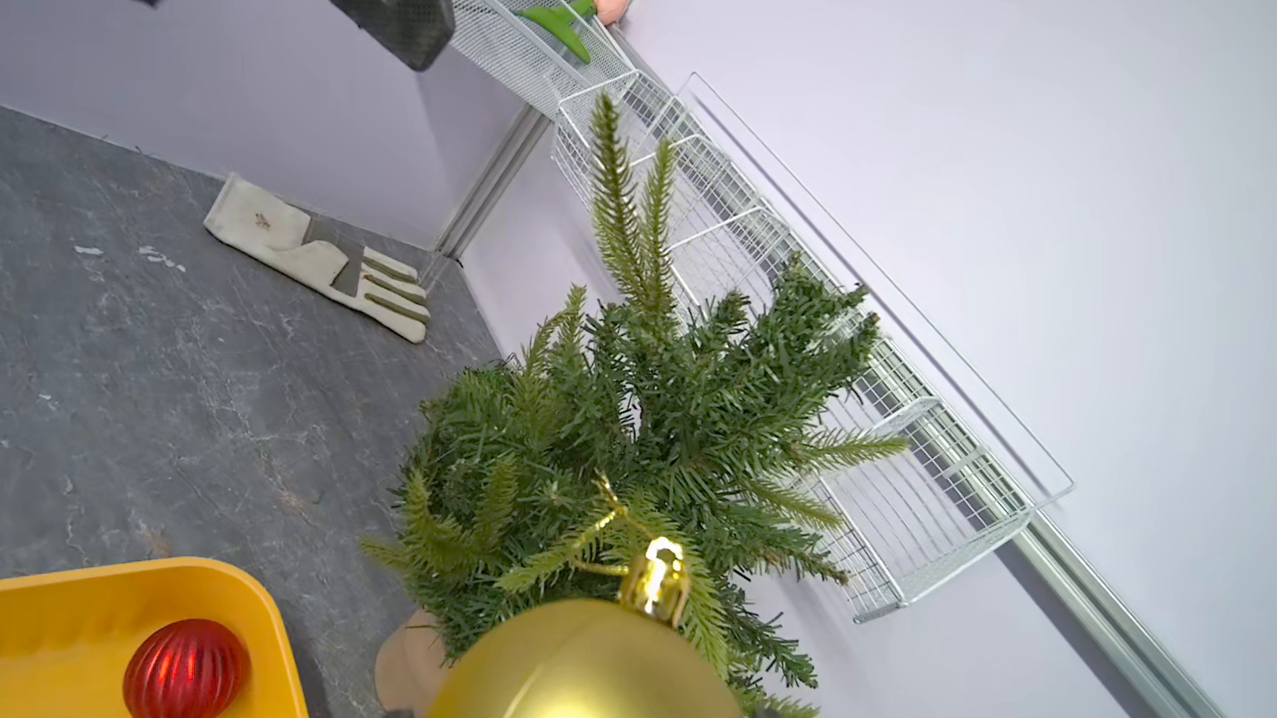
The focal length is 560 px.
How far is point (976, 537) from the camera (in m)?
0.460
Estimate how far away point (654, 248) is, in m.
0.259
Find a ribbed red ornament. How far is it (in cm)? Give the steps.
Location: (188, 667)
Edge pixels: (146, 639), (220, 712)
Apparent size = √((220 − 146)² + (712 − 639)²) = 104 px
Actual size ≈ 5.6 cm
Distance = focal length × actual size ÷ apparent size = 560 × 5.6 ÷ 104 = 30.2 cm
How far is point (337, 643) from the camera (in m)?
0.426
